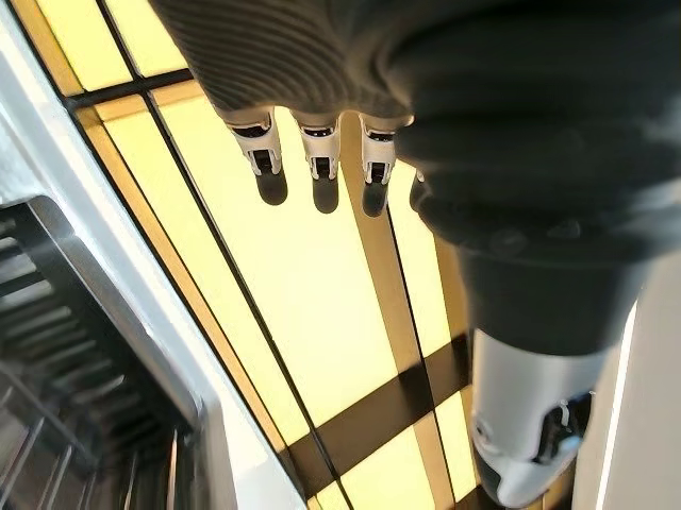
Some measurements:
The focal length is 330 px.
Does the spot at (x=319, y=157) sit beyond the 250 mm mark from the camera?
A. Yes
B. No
B. No
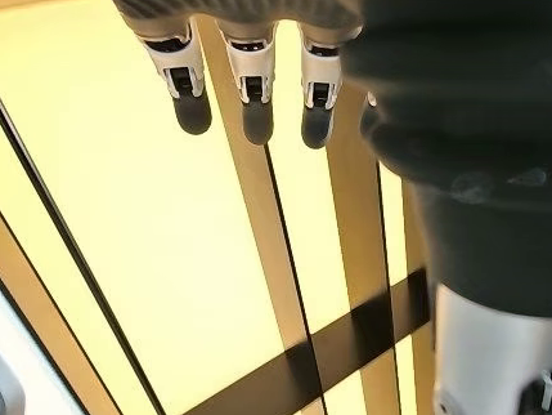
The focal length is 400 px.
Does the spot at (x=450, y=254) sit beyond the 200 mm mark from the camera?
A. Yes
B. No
B. No
